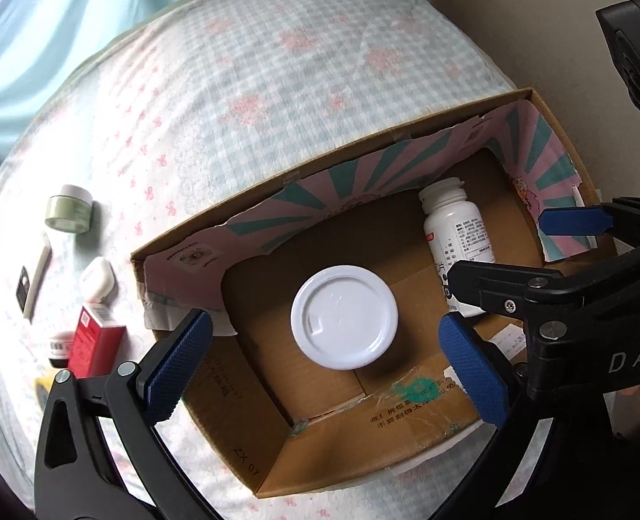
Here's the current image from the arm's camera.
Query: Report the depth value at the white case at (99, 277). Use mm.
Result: That's 225 mm.
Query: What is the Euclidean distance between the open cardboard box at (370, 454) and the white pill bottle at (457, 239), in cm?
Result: I get 15.6 cm.
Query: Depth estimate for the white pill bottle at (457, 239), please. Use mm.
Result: It's about 176 mm away.
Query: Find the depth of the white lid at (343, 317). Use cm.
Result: It's about 16.9 cm away.
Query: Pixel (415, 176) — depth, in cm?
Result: It's roughly 19.1 cm from the lens.
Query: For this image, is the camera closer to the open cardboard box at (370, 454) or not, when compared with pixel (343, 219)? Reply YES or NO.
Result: YES
